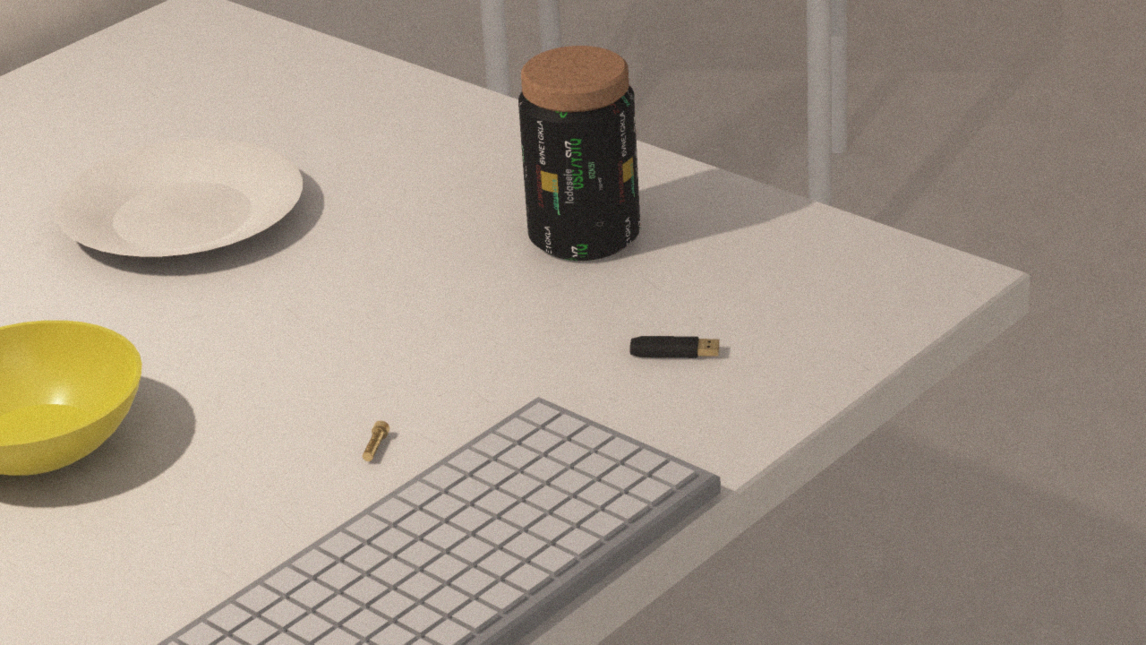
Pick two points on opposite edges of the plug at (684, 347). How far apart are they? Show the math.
Physical size: about 5.0 cm
Edges: (630, 347), (718, 347)
Apparent size = 718 - 630 = 88 px
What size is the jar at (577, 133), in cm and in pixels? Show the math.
Physical size: about 13.0 cm
Edges: (573, 45), (584, 259)
Apparent size = sqrt((584 - 573)^2 + (259 - 45)^2) = 214 px
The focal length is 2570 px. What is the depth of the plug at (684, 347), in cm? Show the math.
Distance from the camera = focal length * physical size / apparent size = 2570 * 5.0 / 88 = 146.0 cm
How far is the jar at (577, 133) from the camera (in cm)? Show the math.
Distance from the camera = focal length * physical size / apparent size = 2570 * 13.0 / 214 = 156.1 cm
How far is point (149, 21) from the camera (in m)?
1.932
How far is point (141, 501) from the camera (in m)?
1.389
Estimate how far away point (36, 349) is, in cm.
147.6
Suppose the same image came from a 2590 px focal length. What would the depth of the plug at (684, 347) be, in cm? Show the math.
Distance from the camera = focal length * physical size / apparent size = 2590 * 5.0 / 88 = 147.2 cm
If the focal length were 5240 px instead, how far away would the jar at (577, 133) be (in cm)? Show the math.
Distance from the camera = focal length * physical size / apparent size = 5240 * 13.0 / 214 = 318.3 cm
